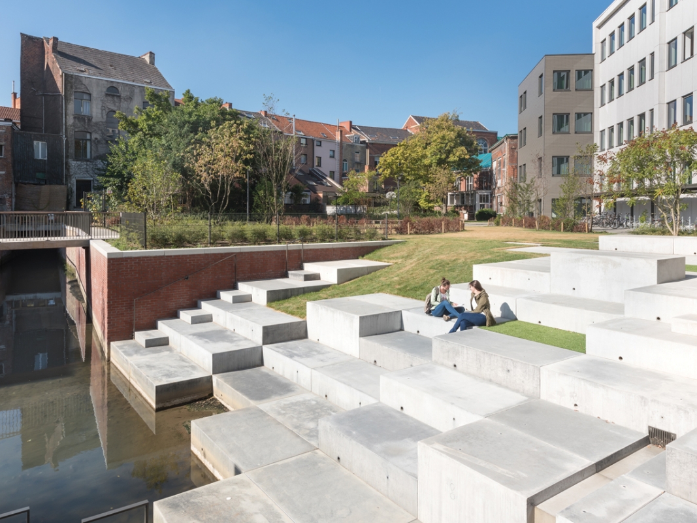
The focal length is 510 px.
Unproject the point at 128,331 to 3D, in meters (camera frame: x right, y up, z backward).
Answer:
(-5.99, -1.89, -14.11)

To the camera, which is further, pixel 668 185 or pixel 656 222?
pixel 656 222

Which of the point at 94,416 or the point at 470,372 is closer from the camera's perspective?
the point at 470,372

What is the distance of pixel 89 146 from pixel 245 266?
35445 mm

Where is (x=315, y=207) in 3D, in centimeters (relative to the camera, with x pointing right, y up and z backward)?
(-291, 482, -4600)

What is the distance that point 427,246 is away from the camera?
18384 millimetres

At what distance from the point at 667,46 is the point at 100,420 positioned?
32.1 meters

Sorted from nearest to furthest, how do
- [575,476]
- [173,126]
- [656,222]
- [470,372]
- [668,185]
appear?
[575,476]
[470,372]
[668,185]
[656,222]
[173,126]

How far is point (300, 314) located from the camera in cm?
1303

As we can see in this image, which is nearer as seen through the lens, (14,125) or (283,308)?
(283,308)

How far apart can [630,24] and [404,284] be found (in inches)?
1146

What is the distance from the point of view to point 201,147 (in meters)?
29.5

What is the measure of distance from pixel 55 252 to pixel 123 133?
11.7 meters

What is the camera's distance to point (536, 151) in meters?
41.0

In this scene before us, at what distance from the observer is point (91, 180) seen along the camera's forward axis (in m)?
44.3

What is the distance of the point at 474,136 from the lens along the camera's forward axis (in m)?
59.6

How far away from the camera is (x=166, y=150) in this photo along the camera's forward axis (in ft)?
99.6

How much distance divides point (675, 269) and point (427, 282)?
5742 mm

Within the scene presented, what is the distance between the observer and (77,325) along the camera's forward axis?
18225mm

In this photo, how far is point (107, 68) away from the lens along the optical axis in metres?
45.7

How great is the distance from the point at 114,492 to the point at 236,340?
5.05 meters

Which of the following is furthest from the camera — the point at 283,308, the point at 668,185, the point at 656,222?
the point at 656,222

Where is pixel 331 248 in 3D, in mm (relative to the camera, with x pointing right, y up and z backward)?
(-600, 455, -18312)
